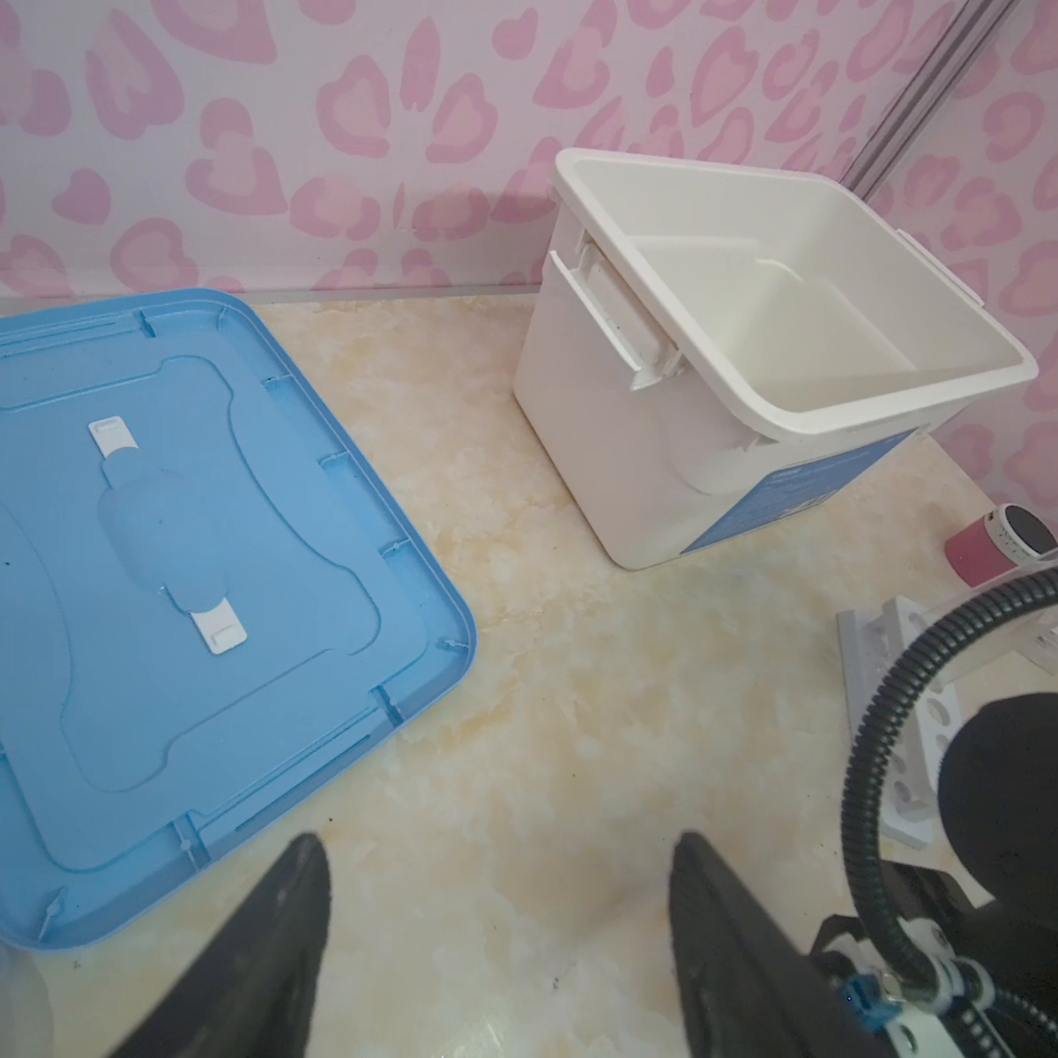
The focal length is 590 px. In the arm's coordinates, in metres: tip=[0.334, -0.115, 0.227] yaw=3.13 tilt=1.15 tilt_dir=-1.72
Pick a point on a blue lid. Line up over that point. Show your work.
Blue lid: at (167, 611)
Spot straight below the gripper: (341, 968)
Offset right in the picture: about -0.115 m
Offset up in the picture: about 0.146 m
Picture right, in the arm's axes = (cos(yaw), sin(yaw)) = (cos(3.13), sin(3.13)) = (-1.000, 0.012)
Picture up, in the arm's axes = (-sin(yaw), cos(yaw)) = (-0.012, -1.000)
Move = offset right * picture right + offset up * picture up = -0.115 * (-1.000, 0.012) + 0.146 * (-0.012, -1.000) = (0.113, -0.147) m
New position = tip + move = (0.334, -0.115) + (0.113, -0.147) = (0.447, -0.262) m
Length of the move = sqrt(0.113^2 + (-0.147)^2) = 0.185 m
Lined up to begin with (within 0.02 m)? 0.185 >= 0.02, so no
